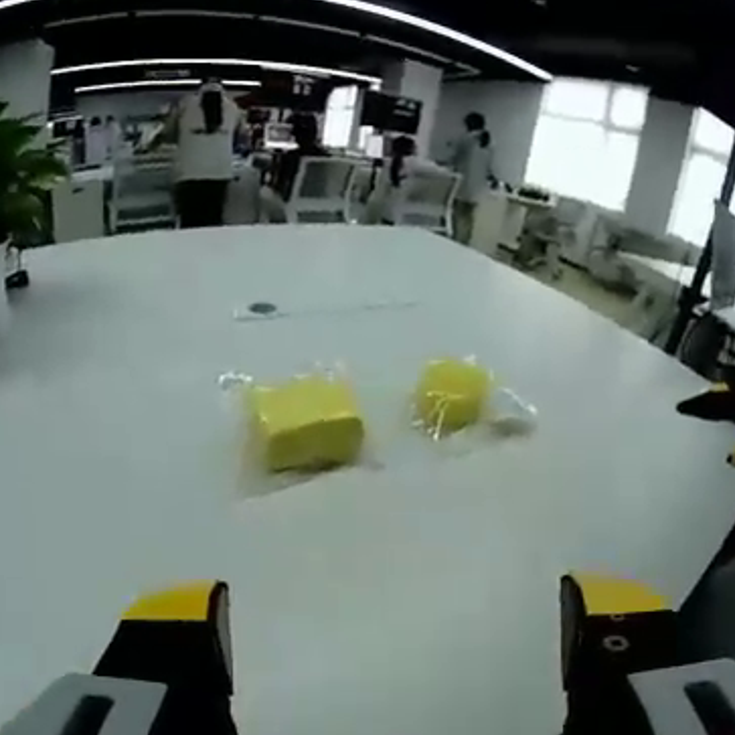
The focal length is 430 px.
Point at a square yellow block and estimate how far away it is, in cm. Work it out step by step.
Pixel: (304, 420)
Endpoints: (255, 433), (358, 414)
Size in pixels = √((358 - 255)² + (433 - 414)²) = 105 px
Physical size ≈ 8.5 cm
Distance from the camera = focal length · physical size / size in pixels = 430 · 8.5 / 105 = 34.8 cm
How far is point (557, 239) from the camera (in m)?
4.489
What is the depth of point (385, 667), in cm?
20.9
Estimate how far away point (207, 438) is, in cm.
35.0
